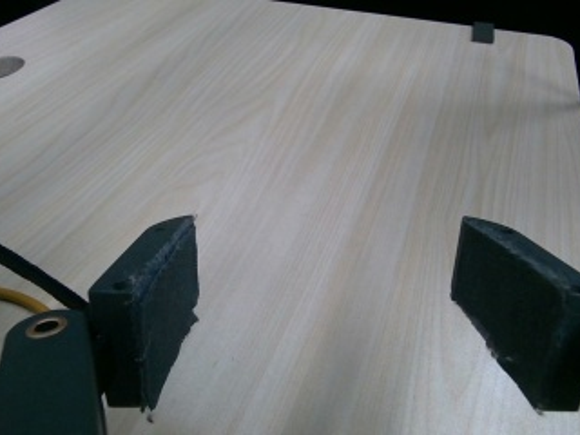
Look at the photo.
Prompt: Tell me if the spot at pixel (493, 332) is nearer to the camera than 5cm. True or false?
Response: false

Prompt: Need depth of the spot at pixel (490, 87) from the camera. Answer in centimetres.
Response: about 33.8cm

Prompt: What's the camera depth reading for the spot at pixel (577, 198)? Answer in centimetres.
Response: about 24.5cm

Prompt: depth from camera for the spot at pixel (571, 383)
Answer in centimetres.
Response: about 7.3cm

Prompt: Please report the distance between the lens and the spot at pixel (129, 343). Answer in centimetres.
Response: about 6.9cm

Prompt: Distance from camera: which is greater, the spot at pixel (542, 171) or the spot at pixel (212, 328)?
Response: the spot at pixel (542, 171)

